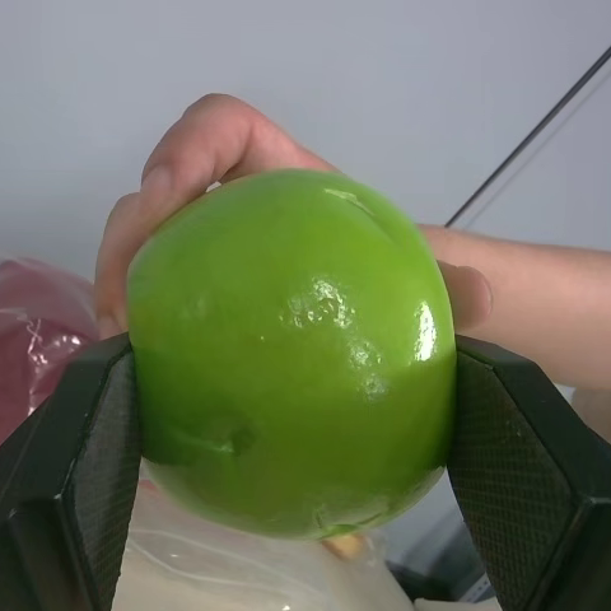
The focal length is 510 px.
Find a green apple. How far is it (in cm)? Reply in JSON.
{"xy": [292, 350], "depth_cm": 8.2}
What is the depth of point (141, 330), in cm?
9.2
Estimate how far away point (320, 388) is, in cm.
8.2
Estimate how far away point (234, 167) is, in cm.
15.3
